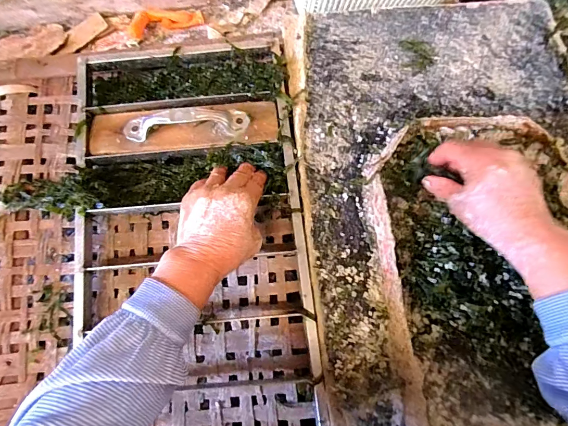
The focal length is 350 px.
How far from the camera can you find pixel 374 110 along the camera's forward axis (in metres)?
0.424

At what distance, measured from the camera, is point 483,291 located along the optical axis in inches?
13.47

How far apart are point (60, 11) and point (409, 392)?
68.3cm

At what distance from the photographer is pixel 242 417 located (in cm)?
36.4

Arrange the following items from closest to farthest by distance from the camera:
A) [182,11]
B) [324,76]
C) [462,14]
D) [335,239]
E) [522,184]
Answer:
[522,184] < [335,239] < [324,76] < [462,14] < [182,11]

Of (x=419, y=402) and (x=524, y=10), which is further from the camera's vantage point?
(x=524, y=10)

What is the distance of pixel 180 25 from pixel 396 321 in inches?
19.57

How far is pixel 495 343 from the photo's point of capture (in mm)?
352

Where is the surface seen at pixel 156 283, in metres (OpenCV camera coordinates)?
(-0.109, 0.059, 0.290)

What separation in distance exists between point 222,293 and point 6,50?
0.492 meters

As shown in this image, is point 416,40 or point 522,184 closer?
point 522,184

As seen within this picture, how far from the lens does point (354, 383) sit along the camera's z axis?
0.348 metres

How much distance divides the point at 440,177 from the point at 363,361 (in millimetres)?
199

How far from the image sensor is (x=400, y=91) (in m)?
0.436

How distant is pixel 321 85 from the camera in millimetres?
424

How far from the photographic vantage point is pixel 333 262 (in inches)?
14.79

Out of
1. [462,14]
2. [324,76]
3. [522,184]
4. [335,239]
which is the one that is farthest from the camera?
[462,14]

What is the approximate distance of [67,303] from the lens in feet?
1.179

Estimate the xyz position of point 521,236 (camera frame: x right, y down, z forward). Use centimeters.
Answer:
(18.4, 1.8, 30.1)

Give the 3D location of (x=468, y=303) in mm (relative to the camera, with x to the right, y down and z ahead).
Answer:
(162, 81, 338)

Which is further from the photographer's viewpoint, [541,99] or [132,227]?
[541,99]

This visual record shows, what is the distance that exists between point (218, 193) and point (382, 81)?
25.0 centimetres
